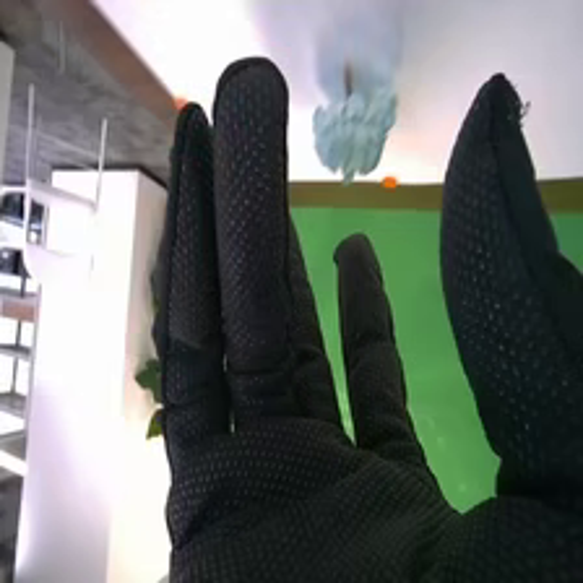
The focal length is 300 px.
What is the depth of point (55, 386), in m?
2.62
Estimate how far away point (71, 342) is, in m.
2.62
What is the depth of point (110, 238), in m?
2.63
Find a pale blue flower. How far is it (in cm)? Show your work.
Location: (352, 128)
Endpoints: (313, 134), (386, 134)
Size in the image = 386 - 313 = 73 px
Physical size ≈ 3.7 cm
Distance from the camera = focal length × physical size / size in the image = 300 × 3.7 / 73 = 15.2 cm
